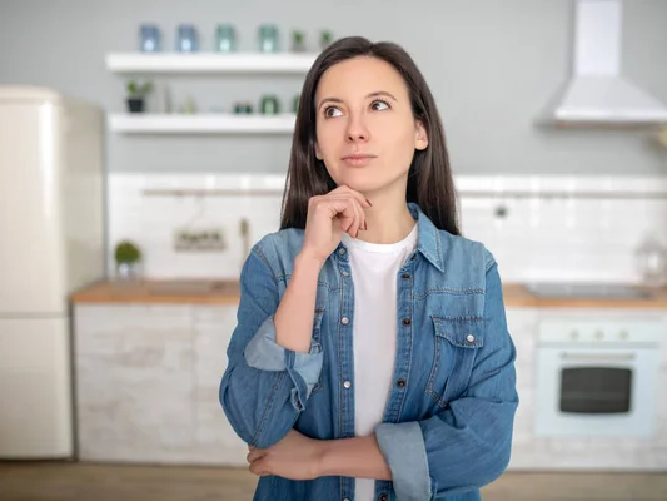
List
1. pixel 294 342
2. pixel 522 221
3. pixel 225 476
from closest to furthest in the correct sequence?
pixel 294 342 → pixel 225 476 → pixel 522 221

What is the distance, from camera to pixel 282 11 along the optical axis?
3613 millimetres

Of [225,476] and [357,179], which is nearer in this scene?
[357,179]

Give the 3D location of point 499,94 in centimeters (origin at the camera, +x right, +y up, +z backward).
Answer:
(92, 86, -366)

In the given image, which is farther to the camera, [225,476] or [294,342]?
[225,476]

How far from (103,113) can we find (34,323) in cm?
124

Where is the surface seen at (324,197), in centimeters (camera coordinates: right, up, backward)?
(-1, 8, -98)

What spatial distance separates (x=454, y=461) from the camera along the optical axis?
0.98 meters

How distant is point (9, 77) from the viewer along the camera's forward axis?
368cm

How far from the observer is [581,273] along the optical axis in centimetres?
370

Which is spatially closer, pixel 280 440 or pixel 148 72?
pixel 280 440

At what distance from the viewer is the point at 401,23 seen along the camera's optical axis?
3.62 meters

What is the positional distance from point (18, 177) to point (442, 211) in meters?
2.52

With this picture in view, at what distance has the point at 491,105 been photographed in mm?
3663

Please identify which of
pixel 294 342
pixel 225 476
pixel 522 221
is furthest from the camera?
pixel 522 221

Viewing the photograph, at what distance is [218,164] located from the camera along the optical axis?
3.70m

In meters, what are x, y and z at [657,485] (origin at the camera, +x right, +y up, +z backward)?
(1.50, -1.09, -3.08)

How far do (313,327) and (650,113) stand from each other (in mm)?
2796

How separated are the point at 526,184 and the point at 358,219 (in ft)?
9.54

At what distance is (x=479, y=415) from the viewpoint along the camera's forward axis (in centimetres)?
100

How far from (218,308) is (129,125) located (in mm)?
1131

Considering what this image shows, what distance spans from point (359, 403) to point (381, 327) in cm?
13

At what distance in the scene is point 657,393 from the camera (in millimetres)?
3119
